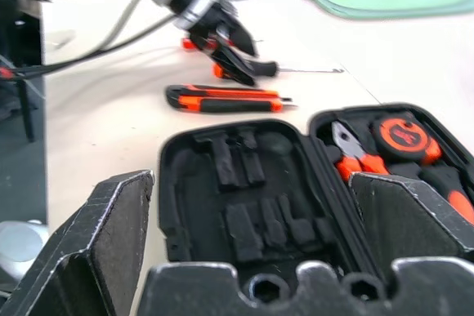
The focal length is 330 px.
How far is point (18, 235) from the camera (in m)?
0.410
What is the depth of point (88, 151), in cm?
34.3
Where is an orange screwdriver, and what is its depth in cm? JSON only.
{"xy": [187, 97], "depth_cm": 37.4}
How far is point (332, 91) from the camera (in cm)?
41.6
